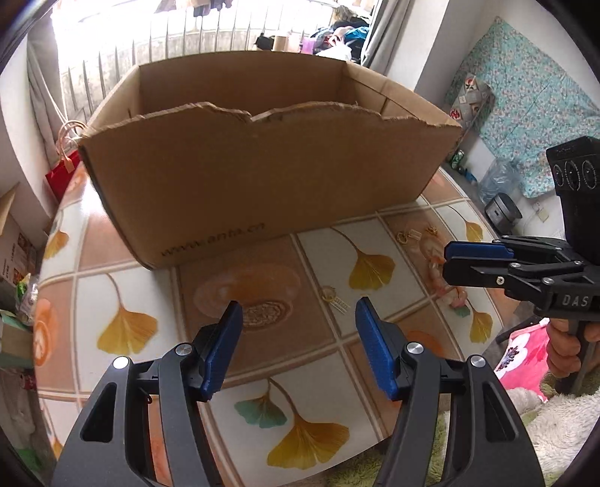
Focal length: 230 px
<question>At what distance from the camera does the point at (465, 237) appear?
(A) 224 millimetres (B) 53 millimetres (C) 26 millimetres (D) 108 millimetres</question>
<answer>A</answer>
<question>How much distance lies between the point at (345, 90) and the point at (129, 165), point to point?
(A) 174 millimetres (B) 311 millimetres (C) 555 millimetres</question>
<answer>B</answer>
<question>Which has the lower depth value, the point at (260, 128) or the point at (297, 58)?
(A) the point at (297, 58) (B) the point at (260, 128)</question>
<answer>B</answer>
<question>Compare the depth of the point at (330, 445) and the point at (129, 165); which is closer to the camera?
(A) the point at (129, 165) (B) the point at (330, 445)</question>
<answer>A</answer>
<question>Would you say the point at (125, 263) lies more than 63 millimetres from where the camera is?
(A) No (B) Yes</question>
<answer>B</answer>
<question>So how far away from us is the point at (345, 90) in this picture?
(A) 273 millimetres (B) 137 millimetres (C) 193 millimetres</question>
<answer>A</answer>
